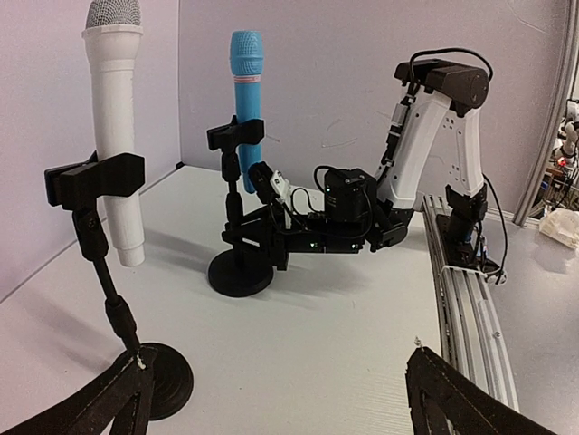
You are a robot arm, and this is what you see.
<question>Quick one: depth of the light blue microphone? Tell me briefly. If something is missing from the image, reply NOT_FOUND.</question>
<answer>Maybe 397 millimetres.</answer>
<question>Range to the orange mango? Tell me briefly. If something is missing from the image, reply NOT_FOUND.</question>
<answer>NOT_FOUND</answer>
